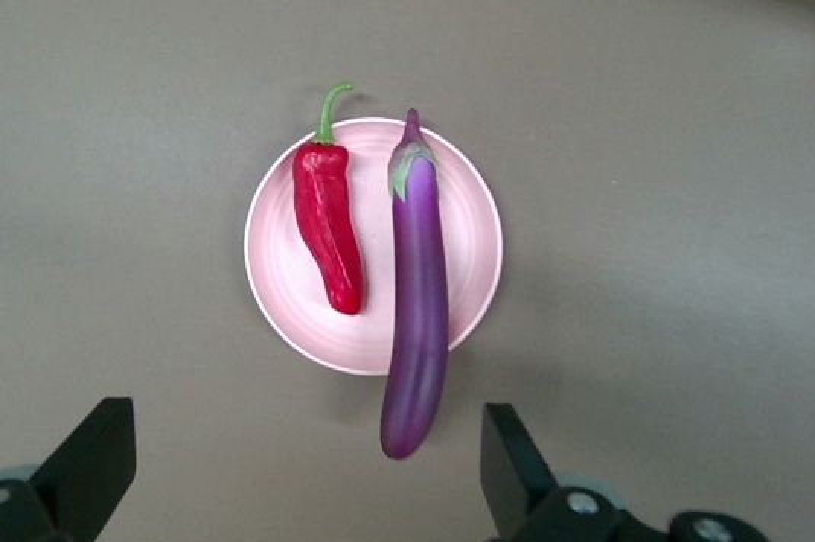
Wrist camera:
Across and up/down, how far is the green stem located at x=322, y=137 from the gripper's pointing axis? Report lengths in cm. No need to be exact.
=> The sideways and vertical offset from the gripper's axis to the green stem located at x=322, y=137 is 1 centimeter left and 9 centimeters up.
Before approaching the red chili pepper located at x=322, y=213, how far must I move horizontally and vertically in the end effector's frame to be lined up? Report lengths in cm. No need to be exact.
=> Left: 1 centimeter, up: 4 centimeters.
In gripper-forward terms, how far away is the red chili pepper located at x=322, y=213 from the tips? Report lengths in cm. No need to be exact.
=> 28 centimeters.
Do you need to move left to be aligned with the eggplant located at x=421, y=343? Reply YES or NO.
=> NO.
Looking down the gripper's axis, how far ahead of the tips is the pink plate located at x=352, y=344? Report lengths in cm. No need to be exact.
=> 30 centimeters.
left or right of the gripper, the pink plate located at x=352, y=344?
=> Right.
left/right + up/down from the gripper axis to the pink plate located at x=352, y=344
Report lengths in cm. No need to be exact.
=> It's 1 centimeter right and 7 centimeters down in the gripper's frame.
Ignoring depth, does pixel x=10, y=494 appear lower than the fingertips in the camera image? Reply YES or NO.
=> YES.
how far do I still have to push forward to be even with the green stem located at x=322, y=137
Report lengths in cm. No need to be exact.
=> 29 centimeters.
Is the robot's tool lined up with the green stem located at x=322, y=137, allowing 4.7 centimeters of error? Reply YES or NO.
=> NO.
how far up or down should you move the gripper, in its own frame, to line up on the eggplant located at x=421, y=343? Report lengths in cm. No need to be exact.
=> The gripper's vertical error to the eggplant located at x=421, y=343, expressed in its own frame, is 5 centimeters down.
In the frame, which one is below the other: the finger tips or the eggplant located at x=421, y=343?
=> The finger tips appear below the eggplant located at x=421, y=343 in the frame.
